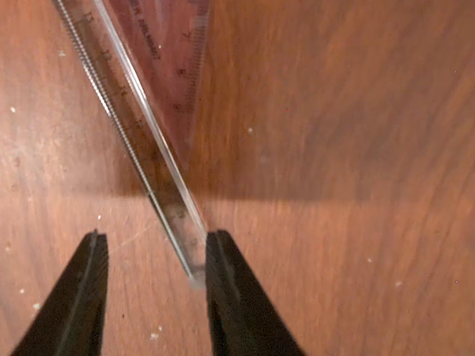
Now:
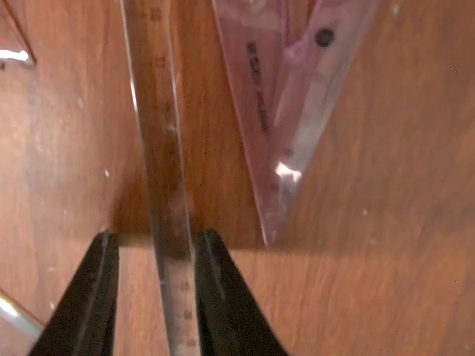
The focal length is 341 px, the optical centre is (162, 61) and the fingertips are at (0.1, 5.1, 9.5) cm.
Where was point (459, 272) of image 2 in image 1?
[347, 183]
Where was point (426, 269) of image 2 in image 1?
[317, 183]
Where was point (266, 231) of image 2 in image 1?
[166, 155]
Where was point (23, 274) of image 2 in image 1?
out of view
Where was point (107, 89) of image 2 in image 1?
[1, 28]
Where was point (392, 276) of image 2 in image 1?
[287, 193]
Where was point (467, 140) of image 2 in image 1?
[329, 52]
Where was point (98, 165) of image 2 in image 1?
[4, 102]
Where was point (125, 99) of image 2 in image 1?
[18, 37]
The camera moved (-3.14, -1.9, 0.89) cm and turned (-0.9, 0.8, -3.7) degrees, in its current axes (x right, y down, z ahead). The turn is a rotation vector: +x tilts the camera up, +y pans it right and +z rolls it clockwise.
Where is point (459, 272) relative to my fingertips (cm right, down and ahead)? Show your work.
In image 1: (347, 183)
Lens distortion: small
Corrected for the turn = (347, 183) rotated by (0.9, -0.8, 3.7) degrees = (332, 187)
Parallax in x = 332 - 459 = -127 px
Pixels from centre = 332 - 162 = 170 px
Depth = (focal length × move right - pixels from centre × move ahead) / parallax = (341 × (-3.14) - 170 × 0.89) / (-127) = (-1070.74 - 151.3) / (-127) = -1222.04 / (-127) = 9.6 cm
Right of the camera ≈ 8.4 cm
Down from the camera ≈ 5.6 cm
Offset = (right, down, depth) - fingertips = (8.4, 5.6, 9.6) - (0.1, 5.1, 9.5) = (8.3, 0.5, 0.1) cm
Between the fingers? no
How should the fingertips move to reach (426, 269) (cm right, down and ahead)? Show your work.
In image 1: (317, 183)
Lens distortion: small
Corrected for the turn = (317, 183) rotated by (0.9, -0.8, 3.7) degrees = (303, 186)
Parallax in x = 303 - 426 = -123 px
Pixels from centre = 303 - 162 = 141 px
Depth = (focal length × move right - pixels from centre × move ahead) / parallax = (341 × (-3.14) - 141 × 0.89) / (-123) = (-1070.74 - 125.49) / (-123) = -1196.23 / (-123) = 9.7 cm
Right of the camera ≈ 7.6 cm
Down from the camera ≈ 5.6 cm
Offset = (right, down, depth) - fingertips = (7.6, 5.6, 9.7) - (0.1, 5.1, 9.5) = (7.5, 0.5, 0.2) cm
Between the fingers? no
